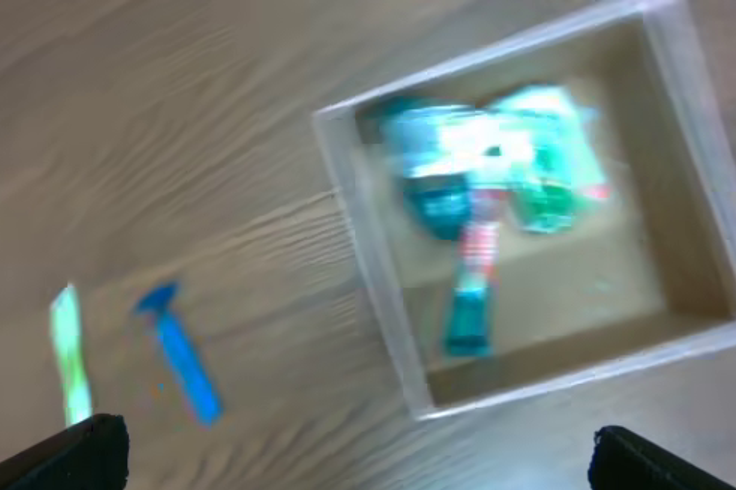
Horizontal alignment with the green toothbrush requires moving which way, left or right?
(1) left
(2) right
(1)
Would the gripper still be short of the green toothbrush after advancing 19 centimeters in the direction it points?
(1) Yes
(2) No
(1)
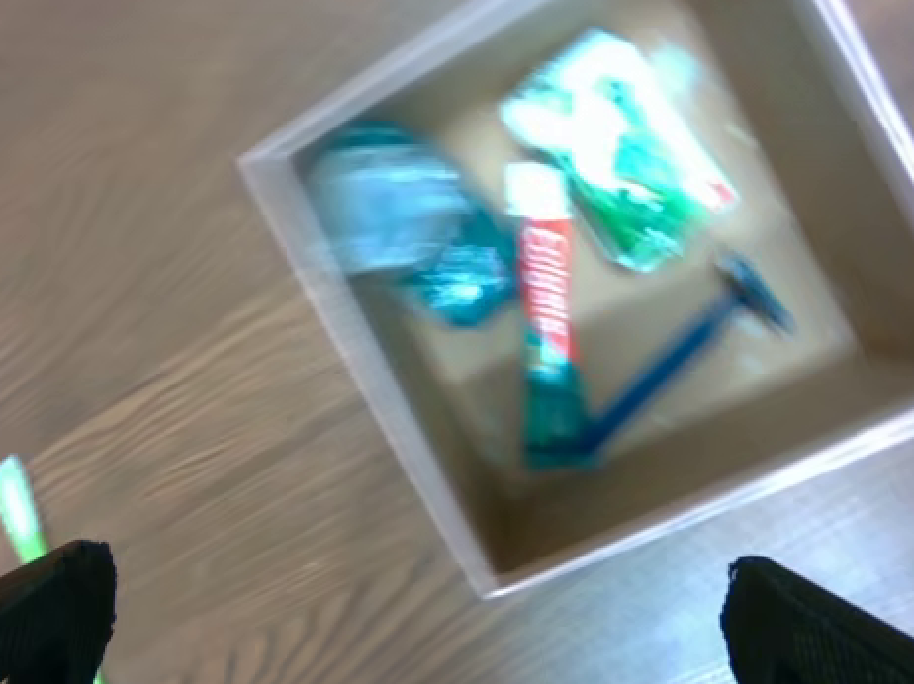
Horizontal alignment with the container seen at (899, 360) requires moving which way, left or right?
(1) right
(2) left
(1)
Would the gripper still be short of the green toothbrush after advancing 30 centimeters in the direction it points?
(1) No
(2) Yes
(1)
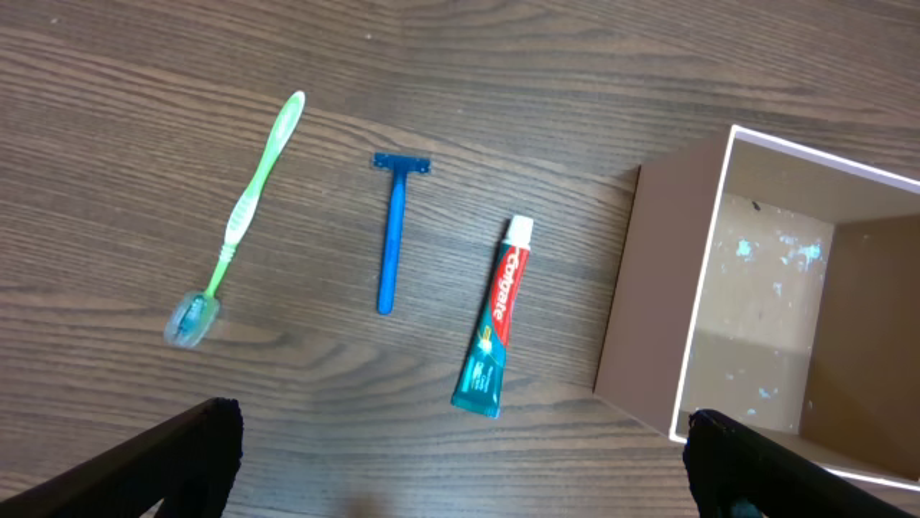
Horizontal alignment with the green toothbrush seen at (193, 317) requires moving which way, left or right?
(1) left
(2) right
(1)
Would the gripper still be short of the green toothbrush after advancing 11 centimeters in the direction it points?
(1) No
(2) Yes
(2)
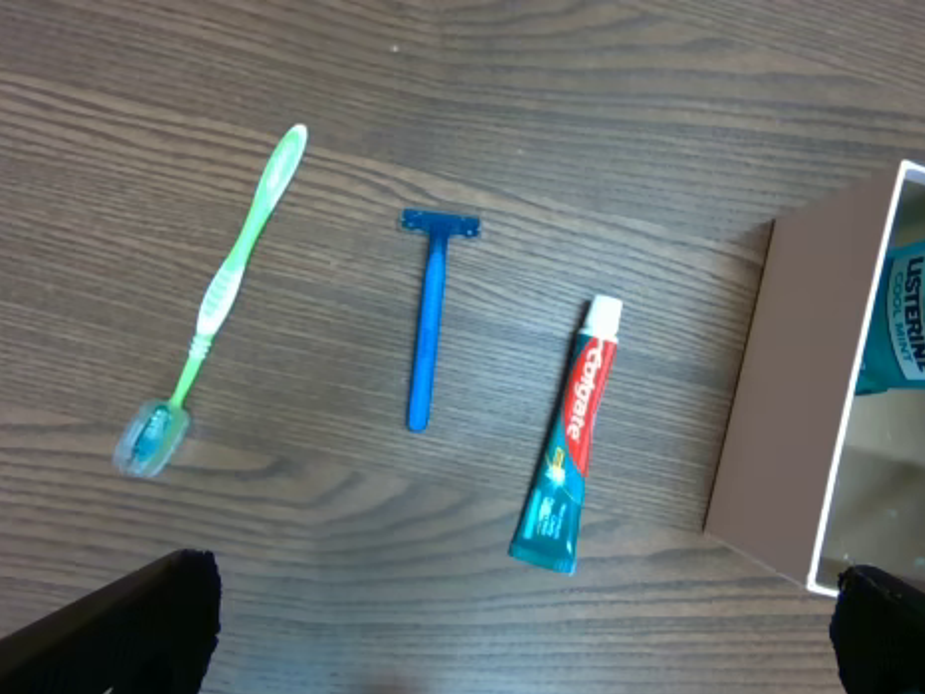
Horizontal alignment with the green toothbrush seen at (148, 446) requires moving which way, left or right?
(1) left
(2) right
(1)
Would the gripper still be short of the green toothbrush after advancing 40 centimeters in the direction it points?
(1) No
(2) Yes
(1)
